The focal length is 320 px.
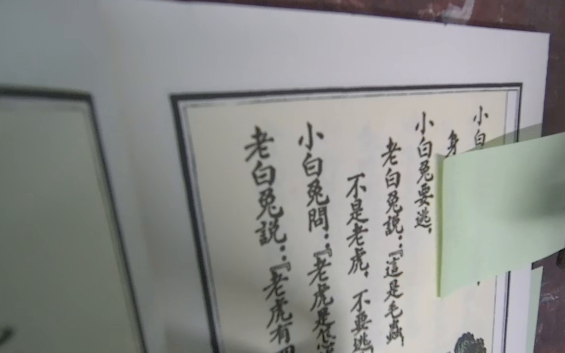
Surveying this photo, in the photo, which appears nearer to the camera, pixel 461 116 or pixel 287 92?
pixel 287 92

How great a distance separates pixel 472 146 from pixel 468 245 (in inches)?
1.44

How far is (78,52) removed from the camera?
0.071 meters

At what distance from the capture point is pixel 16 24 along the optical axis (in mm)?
67

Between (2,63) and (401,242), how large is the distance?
0.107m

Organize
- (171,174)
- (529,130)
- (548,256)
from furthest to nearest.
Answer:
(548,256), (529,130), (171,174)

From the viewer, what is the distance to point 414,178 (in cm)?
10.6

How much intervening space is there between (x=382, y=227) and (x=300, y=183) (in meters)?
0.033

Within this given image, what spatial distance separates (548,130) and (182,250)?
16.4 centimetres

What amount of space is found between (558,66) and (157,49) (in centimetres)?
16.4

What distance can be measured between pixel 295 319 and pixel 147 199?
0.170ft

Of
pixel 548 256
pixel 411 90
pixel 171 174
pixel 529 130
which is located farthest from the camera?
pixel 548 256

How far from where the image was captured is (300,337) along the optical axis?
9.6cm

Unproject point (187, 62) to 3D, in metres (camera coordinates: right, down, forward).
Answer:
(-0.021, -0.024, 0.079)

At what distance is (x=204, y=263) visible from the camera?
0.275 feet

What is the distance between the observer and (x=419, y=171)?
4.17 inches

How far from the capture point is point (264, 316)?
0.298 ft

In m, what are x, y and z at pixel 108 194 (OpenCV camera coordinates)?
(-0.036, 0.004, 0.073)

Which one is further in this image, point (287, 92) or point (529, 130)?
point (529, 130)

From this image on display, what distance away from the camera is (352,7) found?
93mm

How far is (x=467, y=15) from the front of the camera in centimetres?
11.0

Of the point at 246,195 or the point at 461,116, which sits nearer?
the point at 246,195

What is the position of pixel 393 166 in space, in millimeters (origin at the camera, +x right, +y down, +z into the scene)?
(36, -3, 102)
